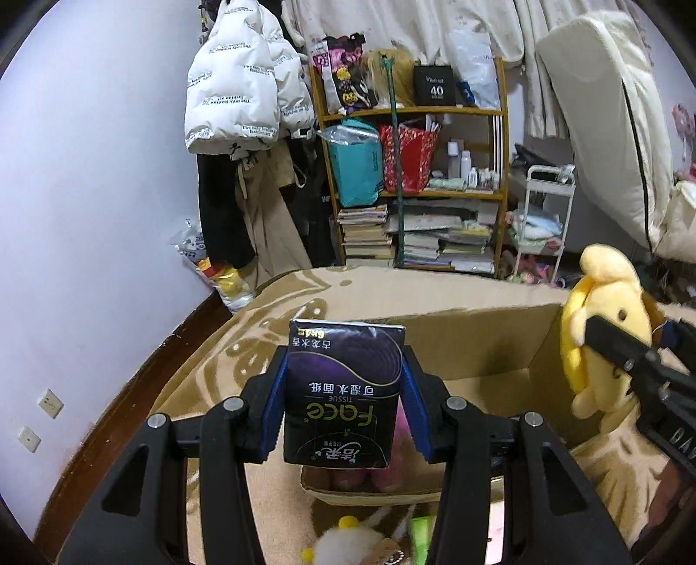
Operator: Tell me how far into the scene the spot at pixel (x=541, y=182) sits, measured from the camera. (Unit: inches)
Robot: Roughly 25.1 inches from the viewpoint.
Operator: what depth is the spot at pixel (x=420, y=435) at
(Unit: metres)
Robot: Somewhere near 0.070 metres.
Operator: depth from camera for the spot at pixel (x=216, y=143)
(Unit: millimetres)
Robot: Looks like 615 millimetres.
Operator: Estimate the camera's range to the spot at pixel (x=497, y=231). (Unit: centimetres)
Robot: Estimated at 95.6 centimetres.
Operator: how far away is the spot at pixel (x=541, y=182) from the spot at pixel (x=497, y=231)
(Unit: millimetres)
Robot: The distance is about 336 millimetres.
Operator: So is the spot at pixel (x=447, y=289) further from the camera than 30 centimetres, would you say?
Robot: yes
